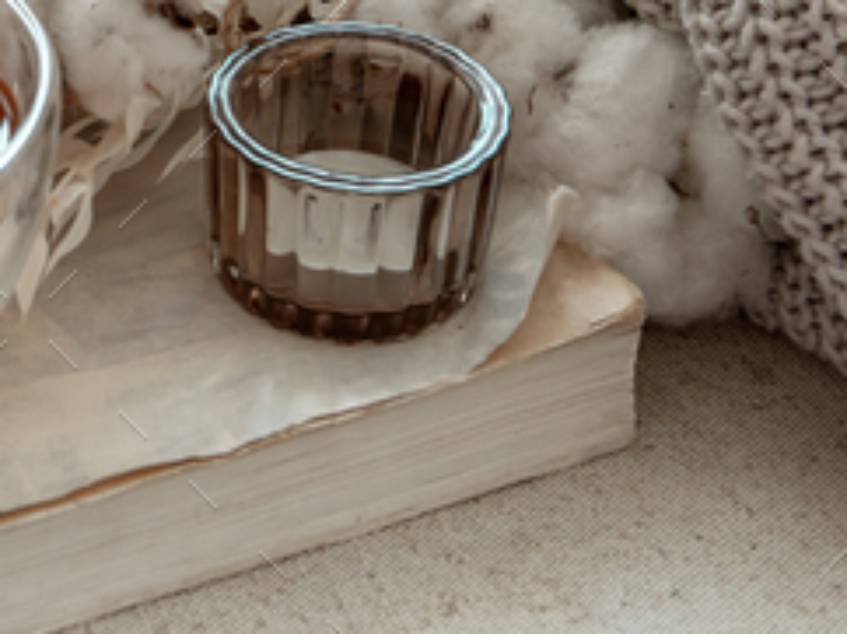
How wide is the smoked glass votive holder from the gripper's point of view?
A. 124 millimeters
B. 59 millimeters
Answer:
B
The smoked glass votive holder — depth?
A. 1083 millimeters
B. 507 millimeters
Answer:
B
